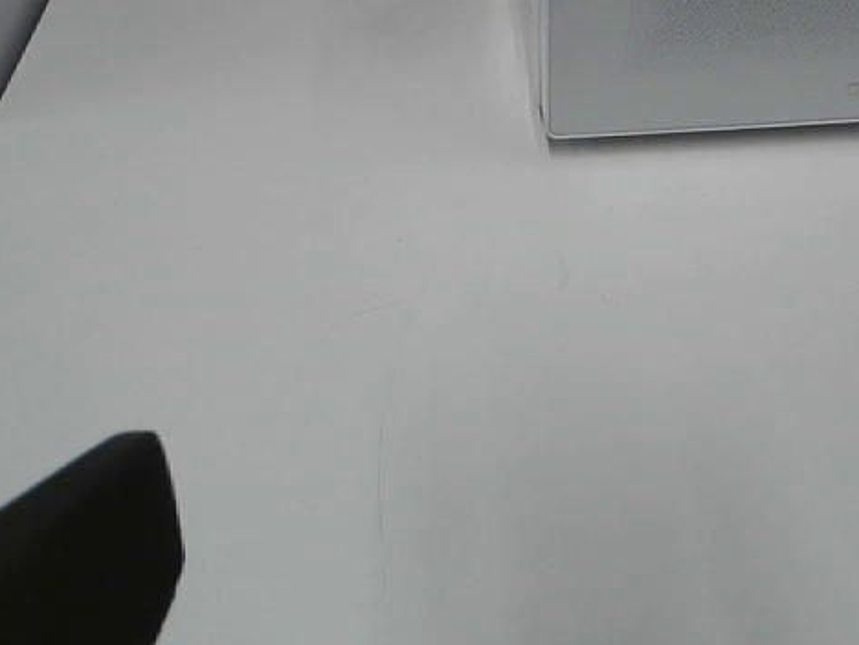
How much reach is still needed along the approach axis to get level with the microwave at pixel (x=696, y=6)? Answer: 0.383 meters
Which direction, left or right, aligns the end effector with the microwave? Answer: Right
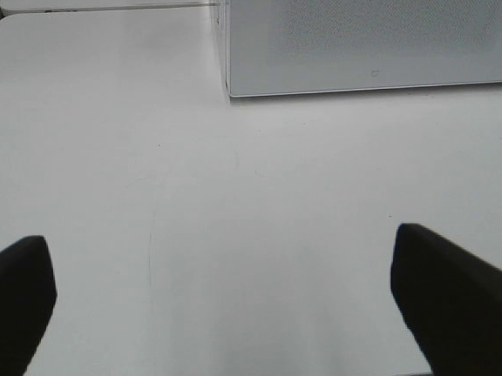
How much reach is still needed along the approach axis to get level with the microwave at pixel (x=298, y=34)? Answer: 0.387 meters
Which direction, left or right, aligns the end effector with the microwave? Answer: Right
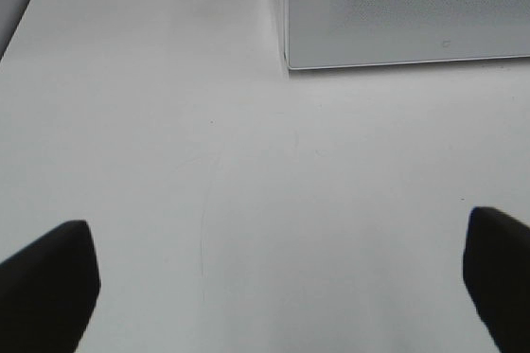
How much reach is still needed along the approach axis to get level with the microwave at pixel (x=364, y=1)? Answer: 0.387 meters
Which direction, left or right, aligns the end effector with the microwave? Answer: Right
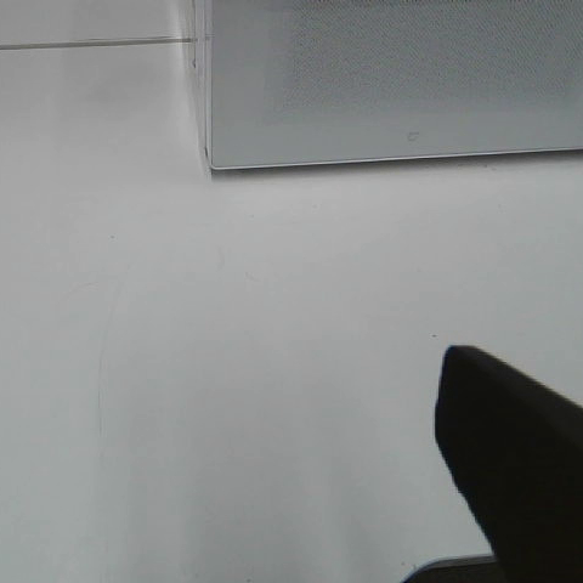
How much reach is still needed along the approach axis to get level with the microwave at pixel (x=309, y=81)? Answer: 0.383 meters
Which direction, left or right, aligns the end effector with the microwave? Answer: Right
